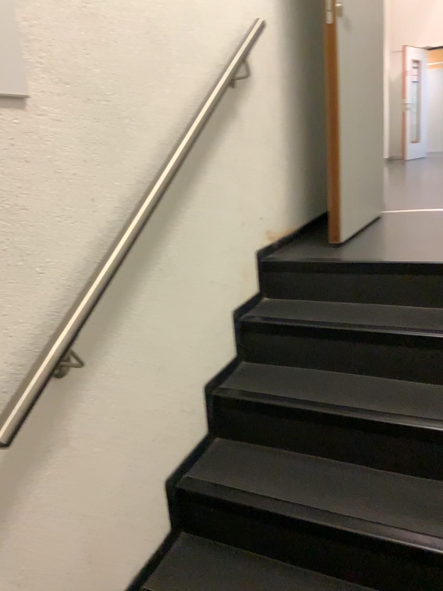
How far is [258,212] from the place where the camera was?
202 centimetres

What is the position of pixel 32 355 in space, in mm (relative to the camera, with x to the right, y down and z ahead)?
(-365, 129, 956)

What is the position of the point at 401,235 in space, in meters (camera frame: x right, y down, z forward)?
(0.86, -0.25, 2.33)

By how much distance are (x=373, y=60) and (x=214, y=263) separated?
1.43 meters

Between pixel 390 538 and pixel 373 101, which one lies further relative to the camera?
pixel 373 101

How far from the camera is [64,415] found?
106cm

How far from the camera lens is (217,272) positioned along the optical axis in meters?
1.73

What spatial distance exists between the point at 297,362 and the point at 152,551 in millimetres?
781

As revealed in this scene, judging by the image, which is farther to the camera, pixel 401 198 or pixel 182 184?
pixel 401 198

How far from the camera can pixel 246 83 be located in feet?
6.07

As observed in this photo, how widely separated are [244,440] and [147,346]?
546 mm

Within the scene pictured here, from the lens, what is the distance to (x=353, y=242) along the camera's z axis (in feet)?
7.27

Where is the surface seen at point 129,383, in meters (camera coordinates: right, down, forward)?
(-0.23, 0.24, 1.26)

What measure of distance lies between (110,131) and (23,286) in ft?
1.45

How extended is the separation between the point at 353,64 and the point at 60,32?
5.99ft

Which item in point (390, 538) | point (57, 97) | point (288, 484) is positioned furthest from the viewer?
point (288, 484)

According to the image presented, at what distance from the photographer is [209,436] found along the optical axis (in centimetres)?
167

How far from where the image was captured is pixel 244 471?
151 cm

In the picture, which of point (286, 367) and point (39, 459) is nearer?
point (39, 459)

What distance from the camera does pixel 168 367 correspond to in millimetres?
1452

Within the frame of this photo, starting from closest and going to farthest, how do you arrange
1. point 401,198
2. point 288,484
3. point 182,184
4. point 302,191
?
point 288,484 < point 182,184 < point 302,191 < point 401,198

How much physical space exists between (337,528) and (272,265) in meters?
1.02

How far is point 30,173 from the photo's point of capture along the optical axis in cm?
95
